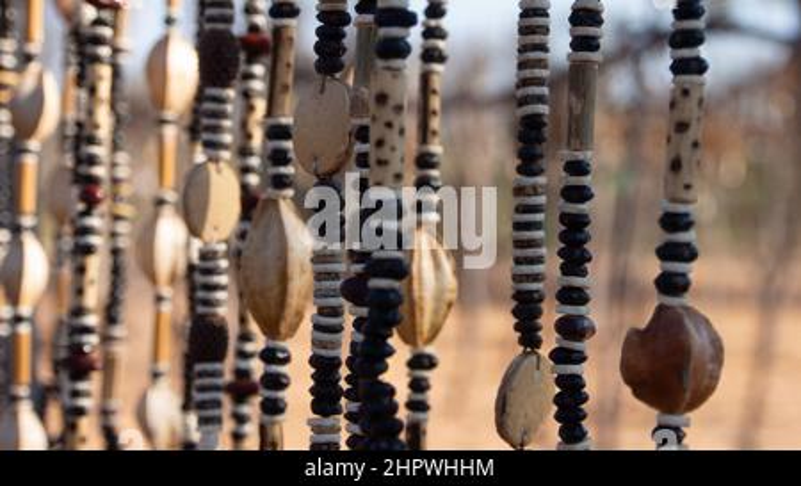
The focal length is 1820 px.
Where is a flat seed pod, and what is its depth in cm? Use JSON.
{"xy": [276, 269], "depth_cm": 41.4}
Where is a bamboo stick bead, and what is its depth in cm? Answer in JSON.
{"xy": [388, 127], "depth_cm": 37.7}
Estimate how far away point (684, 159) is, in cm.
37.0
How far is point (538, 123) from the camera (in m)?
0.416
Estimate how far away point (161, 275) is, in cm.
54.8
